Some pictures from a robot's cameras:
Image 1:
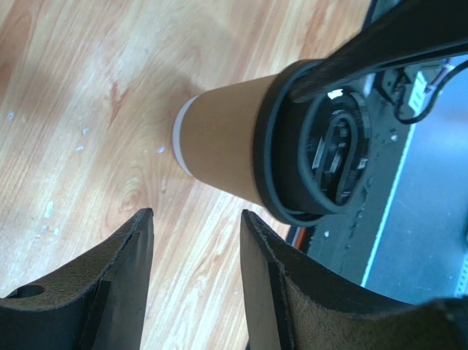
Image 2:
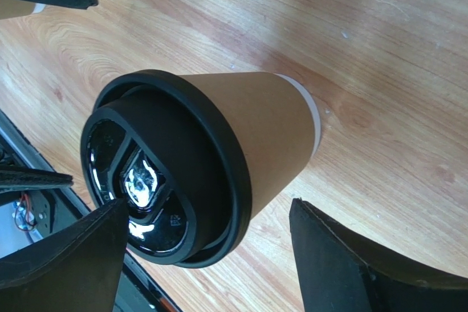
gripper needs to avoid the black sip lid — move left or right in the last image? right
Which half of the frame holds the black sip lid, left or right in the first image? right
